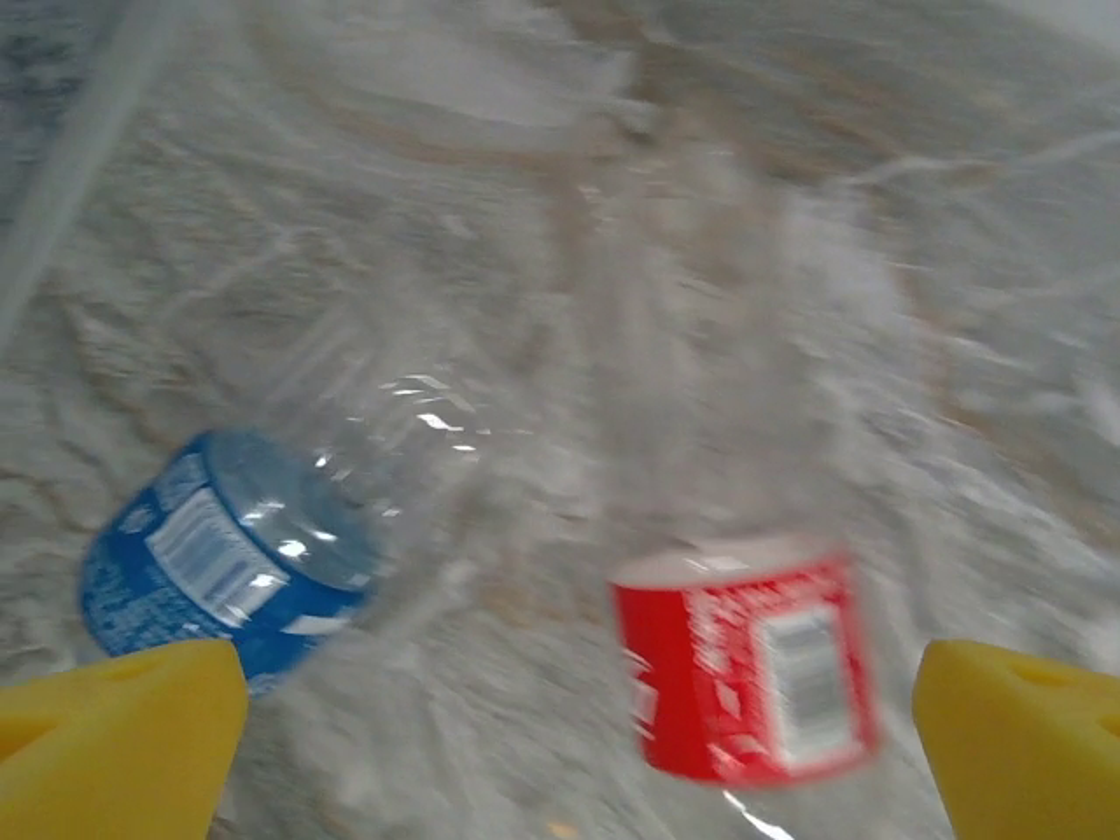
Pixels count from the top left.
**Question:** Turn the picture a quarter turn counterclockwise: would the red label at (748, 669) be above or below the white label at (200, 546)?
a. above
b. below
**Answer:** a. above

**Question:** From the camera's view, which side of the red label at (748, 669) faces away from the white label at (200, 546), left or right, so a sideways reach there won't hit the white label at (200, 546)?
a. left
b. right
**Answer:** b. right

